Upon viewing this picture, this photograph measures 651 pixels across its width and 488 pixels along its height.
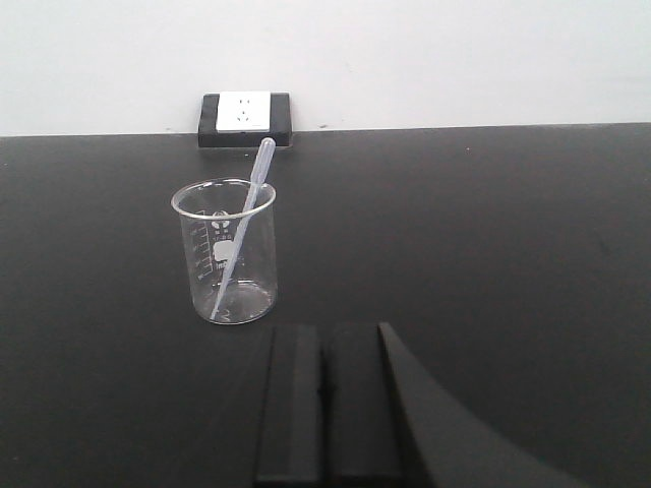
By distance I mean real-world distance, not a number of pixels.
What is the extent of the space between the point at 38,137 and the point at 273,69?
1.427 ft

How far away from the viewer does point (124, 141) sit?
2.809 ft

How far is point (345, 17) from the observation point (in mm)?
812

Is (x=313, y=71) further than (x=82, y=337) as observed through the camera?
Yes

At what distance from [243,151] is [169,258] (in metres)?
0.344

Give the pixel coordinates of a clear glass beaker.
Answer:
(225, 253)

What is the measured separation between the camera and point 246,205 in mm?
401

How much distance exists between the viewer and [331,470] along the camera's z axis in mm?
74

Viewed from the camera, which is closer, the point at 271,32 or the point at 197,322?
the point at 197,322

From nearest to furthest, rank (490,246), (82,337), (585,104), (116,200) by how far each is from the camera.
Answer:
(82,337)
(490,246)
(116,200)
(585,104)

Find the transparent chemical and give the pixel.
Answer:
[244, 211]

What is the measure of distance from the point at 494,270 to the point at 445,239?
7.1cm

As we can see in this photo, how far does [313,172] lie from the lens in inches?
27.59

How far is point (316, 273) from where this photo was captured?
1.484ft

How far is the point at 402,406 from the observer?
0.082m

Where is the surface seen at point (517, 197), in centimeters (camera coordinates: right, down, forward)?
(22.9, -3.6, 60.0)

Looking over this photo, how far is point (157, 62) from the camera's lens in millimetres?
843

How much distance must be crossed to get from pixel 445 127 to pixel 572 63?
0.228 meters

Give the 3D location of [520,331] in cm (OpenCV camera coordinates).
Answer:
(14.4, 7.7, 37.2)
